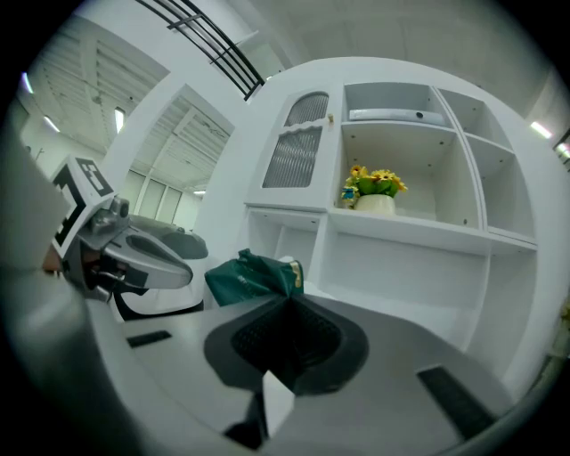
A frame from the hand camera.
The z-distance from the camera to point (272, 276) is 11.1 centimetres.
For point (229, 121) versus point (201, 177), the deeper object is point (201, 177).
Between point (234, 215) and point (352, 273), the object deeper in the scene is point (234, 215).
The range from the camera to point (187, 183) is 458.0 centimetres.
